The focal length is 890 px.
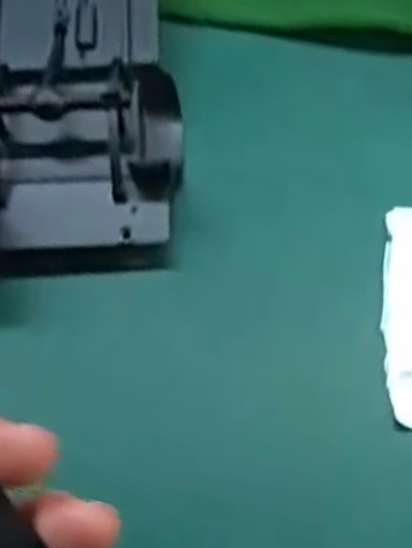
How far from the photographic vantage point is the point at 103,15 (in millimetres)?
334

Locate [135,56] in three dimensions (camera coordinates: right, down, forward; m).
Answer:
(-0.023, -0.074, 0.324)

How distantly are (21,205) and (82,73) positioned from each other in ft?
0.16

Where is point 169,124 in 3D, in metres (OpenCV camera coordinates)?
(-0.012, -0.052, 0.330)

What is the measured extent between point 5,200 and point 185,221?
0.06m

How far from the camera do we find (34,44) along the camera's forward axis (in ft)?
1.08

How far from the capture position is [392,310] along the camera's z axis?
0.947ft

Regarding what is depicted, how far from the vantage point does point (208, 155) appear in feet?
1.07

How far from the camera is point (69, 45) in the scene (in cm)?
32.8

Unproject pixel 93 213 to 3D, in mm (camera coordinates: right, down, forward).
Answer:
(-37, -20, 309)

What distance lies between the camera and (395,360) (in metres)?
0.28

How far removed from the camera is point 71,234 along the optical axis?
12.00 inches

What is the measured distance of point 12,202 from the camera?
0.31 metres

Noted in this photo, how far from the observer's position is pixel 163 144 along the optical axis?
0.33m
